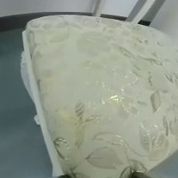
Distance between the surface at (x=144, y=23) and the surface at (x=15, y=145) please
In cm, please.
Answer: roughly 159.5 cm
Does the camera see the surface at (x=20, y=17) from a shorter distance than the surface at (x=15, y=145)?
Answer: no
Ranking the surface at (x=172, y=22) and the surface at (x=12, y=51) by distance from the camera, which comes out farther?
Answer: the surface at (x=172, y=22)
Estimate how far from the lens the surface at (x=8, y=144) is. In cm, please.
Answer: roughly 43.4 cm
